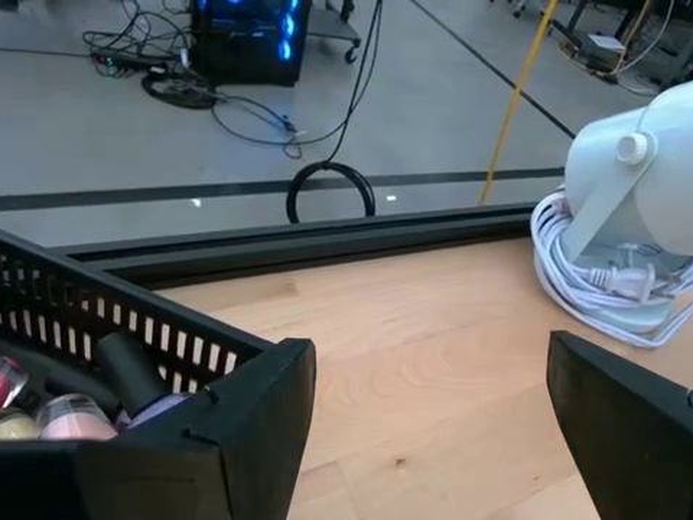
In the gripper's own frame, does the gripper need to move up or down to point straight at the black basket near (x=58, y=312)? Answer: Down.
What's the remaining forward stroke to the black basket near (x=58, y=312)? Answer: 6.9 cm.
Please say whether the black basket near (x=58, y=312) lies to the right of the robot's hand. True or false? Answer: False.
